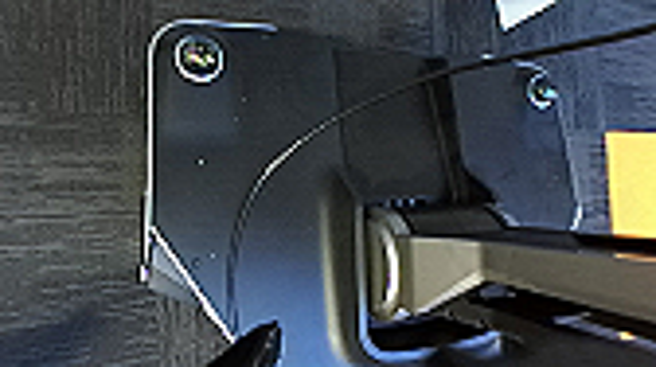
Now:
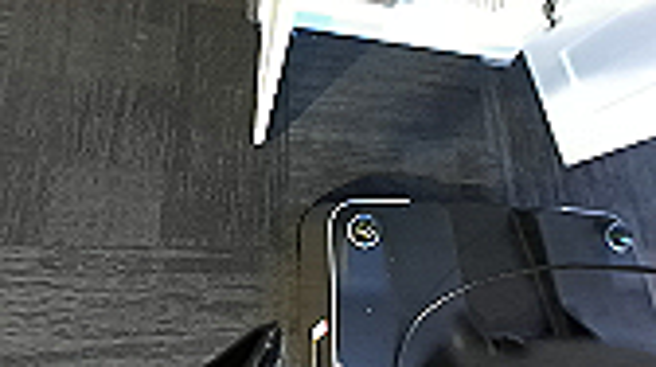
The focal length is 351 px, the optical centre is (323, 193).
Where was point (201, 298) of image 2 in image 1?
[33, 177]
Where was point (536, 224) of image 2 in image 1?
[447, 73]
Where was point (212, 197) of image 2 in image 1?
[40, 47]
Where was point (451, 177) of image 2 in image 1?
[368, 40]
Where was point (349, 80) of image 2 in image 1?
out of view
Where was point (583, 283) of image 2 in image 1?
[493, 140]
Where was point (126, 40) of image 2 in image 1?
out of view
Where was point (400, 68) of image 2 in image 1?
out of view
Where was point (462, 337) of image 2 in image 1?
[330, 195]
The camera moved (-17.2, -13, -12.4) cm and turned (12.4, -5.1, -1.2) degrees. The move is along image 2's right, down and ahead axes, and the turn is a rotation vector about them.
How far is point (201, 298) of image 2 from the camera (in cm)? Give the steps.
In image 1: (33, 177)
Lens distortion: small
Without the rotation = (33, 177) rotated by (-12.4, 5.1, 1.2) degrees = (79, 247)
Shift in x = 79 - 201 = -122 px
Pixels from centre = 79 - 323 = -244 px
Depth = (focal length * move right - pixels from centre * move ahead) / shift = (351 * (-17.2) - (-244) * (-12.4)) / (-122) = (-6037.2 - 3025.6) / (-122) = -9062.8 / (-122) = 74.3 cm
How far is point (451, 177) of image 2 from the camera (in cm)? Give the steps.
In image 1: (368, 40)
Lens distortion: small
Without the rotation = (368, 40) rotated by (-12.4, 5.1, 1.2) degrees = (399, 123)
Shift in y = 123 - 177 = -54 px
Pixels from centre = 123 - 193 = -70 px
Depth = (focal length * move down - pixels from centre * move ahead) / shift = (351 * (-13) - (-70) * (-12.4)) / (-54) = (-4563 - 868) / (-54) = -5431 / (-54) = 100.6 cm
